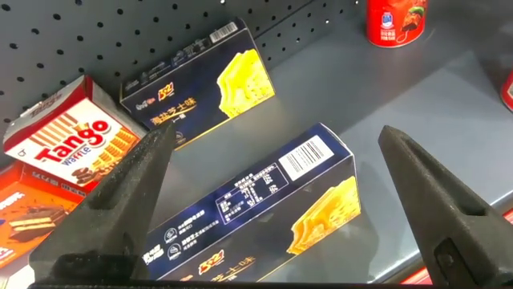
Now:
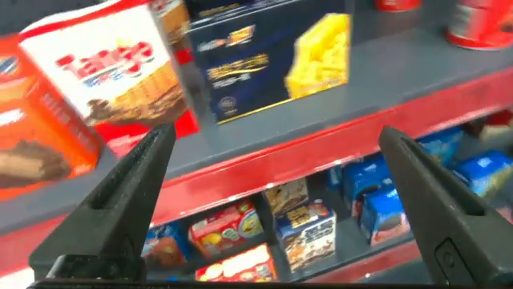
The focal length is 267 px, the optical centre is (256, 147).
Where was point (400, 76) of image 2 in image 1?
hidden
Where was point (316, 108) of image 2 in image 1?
[330, 270]
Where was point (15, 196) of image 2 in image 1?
out of view
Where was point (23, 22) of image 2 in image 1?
out of view
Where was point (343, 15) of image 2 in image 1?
[347, 179]
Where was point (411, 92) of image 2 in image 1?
hidden
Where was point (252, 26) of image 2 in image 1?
[225, 250]
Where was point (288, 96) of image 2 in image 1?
[292, 255]
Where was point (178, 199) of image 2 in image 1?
out of view
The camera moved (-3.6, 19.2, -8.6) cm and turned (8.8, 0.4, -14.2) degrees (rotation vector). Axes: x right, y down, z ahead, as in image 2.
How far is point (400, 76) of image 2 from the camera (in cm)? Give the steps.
Match in image 1: hidden, so can't triangulate
Depth ~ 31.1 cm
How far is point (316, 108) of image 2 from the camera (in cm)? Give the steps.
Match in image 1: (330, 270)
Lens distortion: small
Without the rotation = (330, 270) rotated by (-8.8, -0.4, 14.2) degrees = (294, 340)
Parallax in y = 340 - 108 = 232 px
Pixels from centre = 340 - 147 = 193 px
Depth = (focal length * move down - pixels from centre * move ahead) / parallax = (267 * 19.2 - 193 * (-8.6)) / 232 = (5126.4 - (-1659.8)) / 232 = 6786.2 / 232 = 29.3 cm
